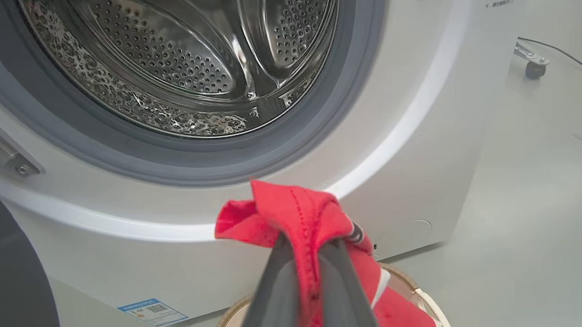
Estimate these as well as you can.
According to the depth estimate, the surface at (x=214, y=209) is 33.0 cm from the camera.
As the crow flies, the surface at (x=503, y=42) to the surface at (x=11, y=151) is 46.1 cm.
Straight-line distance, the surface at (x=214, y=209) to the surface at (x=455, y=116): 30.4 cm.
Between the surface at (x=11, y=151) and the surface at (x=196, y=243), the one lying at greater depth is the surface at (x=196, y=243).
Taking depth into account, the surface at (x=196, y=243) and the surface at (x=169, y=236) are 3.2 cm apart.
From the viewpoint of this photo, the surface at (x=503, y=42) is 23.9 cm away.
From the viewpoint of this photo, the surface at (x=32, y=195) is 26.5 cm away.
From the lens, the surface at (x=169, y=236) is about 32.6 cm away.
